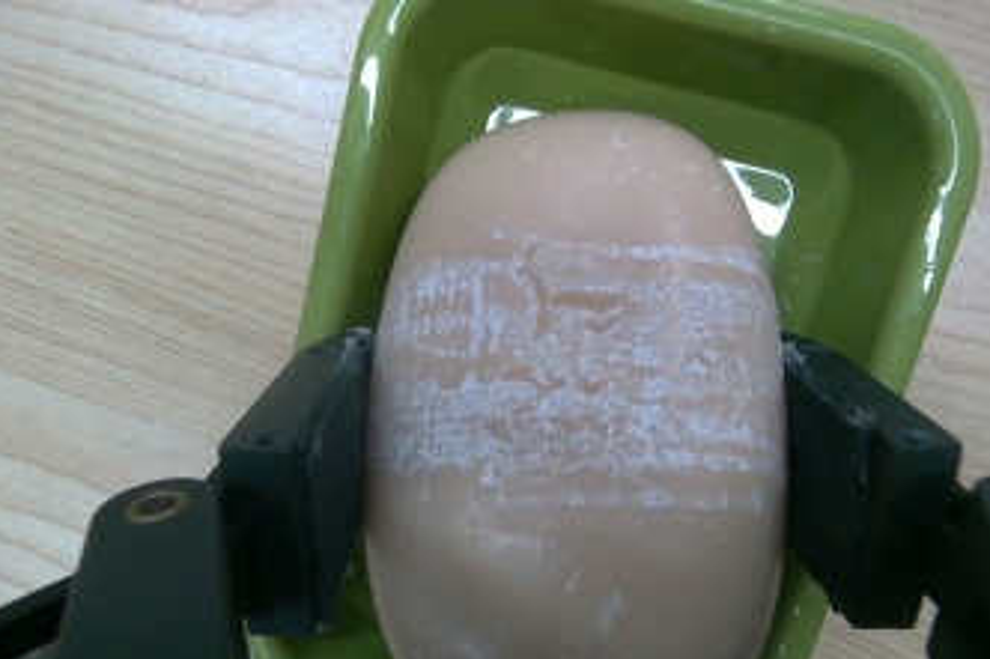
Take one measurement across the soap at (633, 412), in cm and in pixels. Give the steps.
Real span ≈ 4.9 cm
Opposite edges: (371, 412), (782, 412)
Apparent span = 782 - 371 = 411 px
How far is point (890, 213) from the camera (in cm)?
9.8
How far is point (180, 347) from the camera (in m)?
0.136
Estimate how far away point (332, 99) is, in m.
0.126
